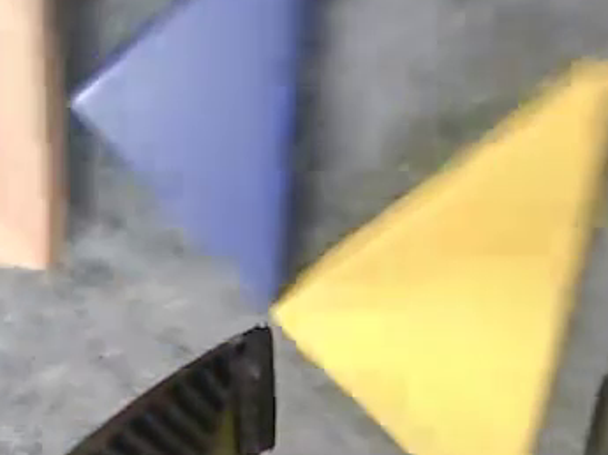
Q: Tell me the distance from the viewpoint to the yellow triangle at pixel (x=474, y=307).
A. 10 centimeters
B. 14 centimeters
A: B.
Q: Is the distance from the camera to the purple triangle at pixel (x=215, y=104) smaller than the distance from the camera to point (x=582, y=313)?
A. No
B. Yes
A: B.
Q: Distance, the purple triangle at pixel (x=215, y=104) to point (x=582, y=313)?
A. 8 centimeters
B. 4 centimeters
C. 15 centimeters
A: A.
